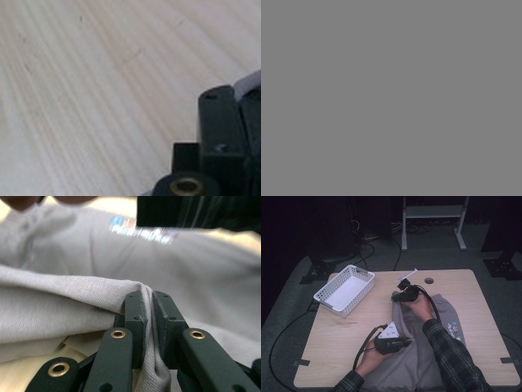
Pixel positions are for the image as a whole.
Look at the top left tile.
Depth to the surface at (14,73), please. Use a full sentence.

From the lens, the surface at (14,73) is about 23.4 cm away.

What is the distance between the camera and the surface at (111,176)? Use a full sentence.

The z-distance from the camera to the surface at (111,176) is 19.2 cm.

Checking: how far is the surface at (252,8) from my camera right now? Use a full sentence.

The surface at (252,8) is at a depth of 21.0 cm.

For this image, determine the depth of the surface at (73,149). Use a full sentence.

The surface at (73,149) has a depth from the camera of 20.3 cm.

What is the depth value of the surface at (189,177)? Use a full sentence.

The surface at (189,177) sits 7.4 cm from the camera.

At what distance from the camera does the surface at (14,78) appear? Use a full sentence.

The distance from the camera to the surface at (14,78) comes out to 23.2 cm.

